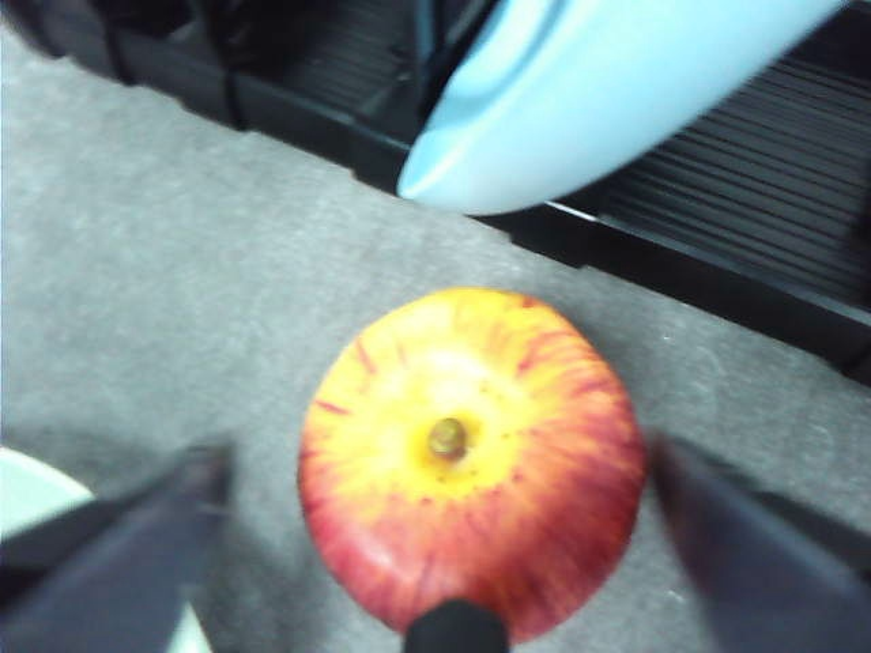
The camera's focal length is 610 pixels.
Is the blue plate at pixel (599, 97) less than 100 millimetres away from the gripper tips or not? Yep
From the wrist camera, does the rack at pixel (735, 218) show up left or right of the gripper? right
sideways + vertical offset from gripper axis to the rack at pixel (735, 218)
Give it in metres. right 0.086, up 0.036
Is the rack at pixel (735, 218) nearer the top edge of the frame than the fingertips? Yep
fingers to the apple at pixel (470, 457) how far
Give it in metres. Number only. 0.026
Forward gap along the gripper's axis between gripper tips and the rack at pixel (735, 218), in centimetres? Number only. 6.6
